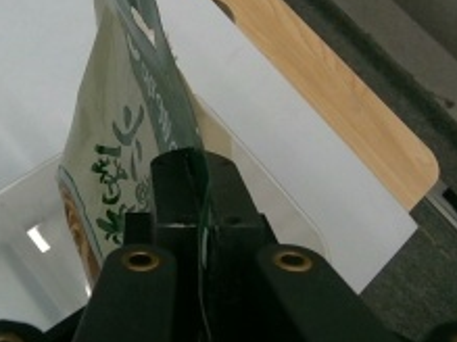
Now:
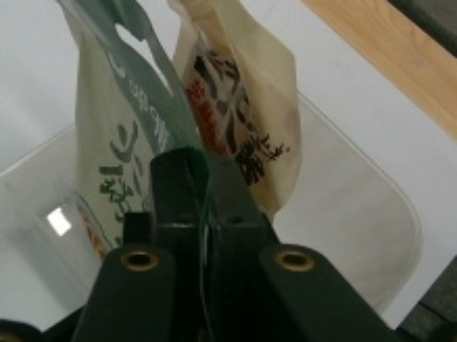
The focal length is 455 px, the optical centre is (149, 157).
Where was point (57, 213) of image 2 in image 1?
[35, 231]
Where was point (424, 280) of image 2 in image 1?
hidden
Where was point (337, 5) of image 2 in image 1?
[291, 53]
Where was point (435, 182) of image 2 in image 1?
[360, 216]
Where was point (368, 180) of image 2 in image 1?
[295, 218]
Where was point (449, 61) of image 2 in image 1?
[383, 110]
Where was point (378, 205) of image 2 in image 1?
[303, 239]
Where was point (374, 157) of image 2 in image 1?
[311, 192]
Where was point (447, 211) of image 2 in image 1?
[368, 242]
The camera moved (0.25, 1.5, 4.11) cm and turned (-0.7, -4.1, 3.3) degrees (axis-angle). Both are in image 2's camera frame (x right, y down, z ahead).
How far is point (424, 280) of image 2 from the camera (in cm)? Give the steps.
Same point in image 1: hidden, so can't triangulate
Depth: about 26.7 cm
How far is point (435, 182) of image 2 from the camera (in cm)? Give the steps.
Same point in image 1: (360, 216)
Lens distortion: small
Without the rotation = (360, 216) rotated by (0.7, 4.1, -3.3) degrees = (404, 199)
Parallax in x = 404 - 435 = -31 px
Pixels from centre = 404 - 149 = 255 px
Depth = (focal length * move right - pixels from centre * move ahead) / parallax = (455 * 0.25 - 255 * 4.11) / (-31) = (113.75 - 1048.05) / (-31) = -934.3 / (-31) = 30.1 cm
